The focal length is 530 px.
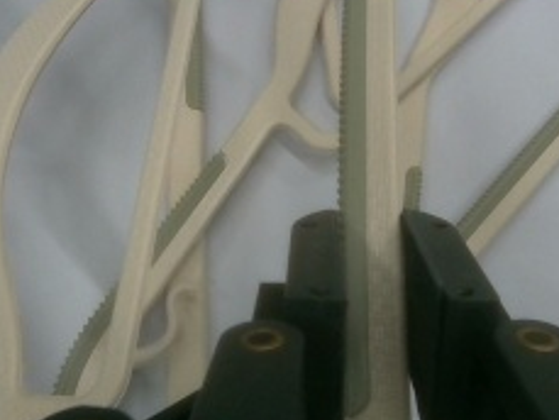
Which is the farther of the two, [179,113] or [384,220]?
[179,113]

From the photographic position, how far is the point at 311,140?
0.627ft

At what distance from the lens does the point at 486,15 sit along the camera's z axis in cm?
21.0

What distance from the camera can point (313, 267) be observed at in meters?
0.082

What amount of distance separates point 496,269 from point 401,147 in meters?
0.054

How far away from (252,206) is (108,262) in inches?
1.98

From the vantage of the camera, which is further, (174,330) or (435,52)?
(435,52)

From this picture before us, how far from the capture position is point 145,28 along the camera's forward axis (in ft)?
0.678

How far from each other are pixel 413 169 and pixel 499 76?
56 millimetres

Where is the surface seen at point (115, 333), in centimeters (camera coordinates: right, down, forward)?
(-4.9, 3.8, 16.5)

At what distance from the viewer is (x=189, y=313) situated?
169 millimetres

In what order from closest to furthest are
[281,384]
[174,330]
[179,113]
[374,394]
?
[281,384] < [374,394] < [174,330] < [179,113]

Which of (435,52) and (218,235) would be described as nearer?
(218,235)

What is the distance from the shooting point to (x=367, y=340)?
0.084m

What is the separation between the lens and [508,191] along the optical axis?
0.606 ft

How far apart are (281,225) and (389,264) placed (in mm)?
94

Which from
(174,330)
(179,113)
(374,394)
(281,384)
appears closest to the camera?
(281,384)

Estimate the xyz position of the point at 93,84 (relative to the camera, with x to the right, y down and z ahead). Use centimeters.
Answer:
(-6.7, -4.6, 19.8)

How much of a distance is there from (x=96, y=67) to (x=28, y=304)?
8.8cm

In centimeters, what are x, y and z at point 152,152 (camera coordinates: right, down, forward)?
(-4.3, -2.0, 18.7)

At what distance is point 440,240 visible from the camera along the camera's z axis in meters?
0.086

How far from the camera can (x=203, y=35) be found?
0.204m

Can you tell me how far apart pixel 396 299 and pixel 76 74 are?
0.524ft
